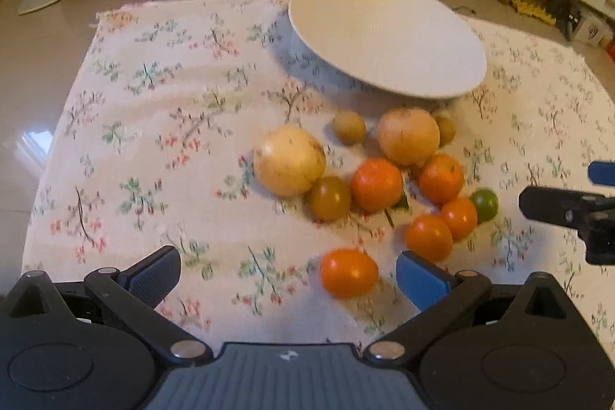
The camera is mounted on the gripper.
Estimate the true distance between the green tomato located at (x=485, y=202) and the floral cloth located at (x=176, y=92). ~279 millimetres
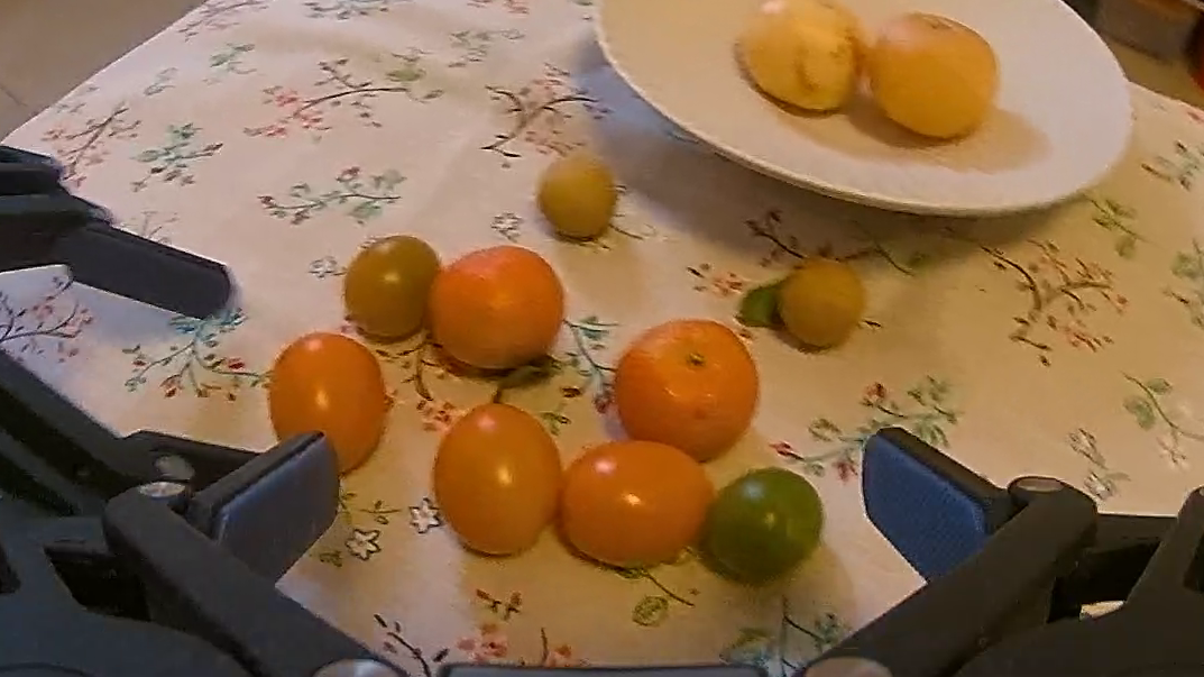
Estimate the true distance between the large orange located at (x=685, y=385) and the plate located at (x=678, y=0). ~187 millimetres
